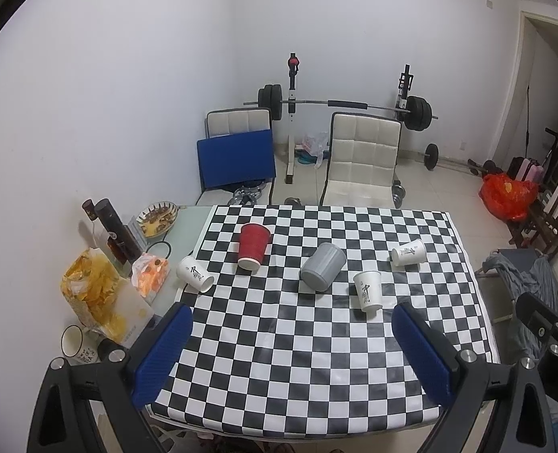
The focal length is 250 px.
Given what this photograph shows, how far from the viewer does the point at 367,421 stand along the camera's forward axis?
0.37 metres

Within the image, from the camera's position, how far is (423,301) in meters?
0.56

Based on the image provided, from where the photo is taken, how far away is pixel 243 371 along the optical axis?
478 millimetres

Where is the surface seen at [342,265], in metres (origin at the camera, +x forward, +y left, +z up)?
(0.615, -0.162, -0.101)

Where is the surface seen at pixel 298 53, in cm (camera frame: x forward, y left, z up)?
(181.5, -15.6, 155.2)

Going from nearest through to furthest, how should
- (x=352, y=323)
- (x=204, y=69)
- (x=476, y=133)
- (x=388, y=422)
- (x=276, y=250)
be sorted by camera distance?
(x=388, y=422) → (x=352, y=323) → (x=276, y=250) → (x=204, y=69) → (x=476, y=133)

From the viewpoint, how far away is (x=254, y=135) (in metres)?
1.34

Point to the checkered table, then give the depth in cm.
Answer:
(289, 361), 49.1 cm

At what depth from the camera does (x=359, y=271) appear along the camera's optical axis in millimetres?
650

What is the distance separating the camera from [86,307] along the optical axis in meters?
0.39

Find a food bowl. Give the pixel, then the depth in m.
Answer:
(157, 219), 0.827 m

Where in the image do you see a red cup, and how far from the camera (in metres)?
(252, 247), 0.650 metres

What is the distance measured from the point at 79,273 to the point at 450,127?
10.242ft

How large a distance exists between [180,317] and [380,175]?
4.803 ft

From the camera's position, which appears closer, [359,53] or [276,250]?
[276,250]

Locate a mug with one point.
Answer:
(75, 343)

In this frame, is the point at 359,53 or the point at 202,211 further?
the point at 359,53

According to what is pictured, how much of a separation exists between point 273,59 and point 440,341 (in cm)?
238.5

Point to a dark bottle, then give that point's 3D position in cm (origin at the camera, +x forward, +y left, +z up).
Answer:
[117,235], at (57.5, 44.6, -2.1)

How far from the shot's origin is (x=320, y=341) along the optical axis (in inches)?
20.48

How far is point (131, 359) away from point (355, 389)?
518mm

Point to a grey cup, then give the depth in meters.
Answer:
(323, 271), 0.573 meters

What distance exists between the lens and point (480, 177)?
87.69 inches
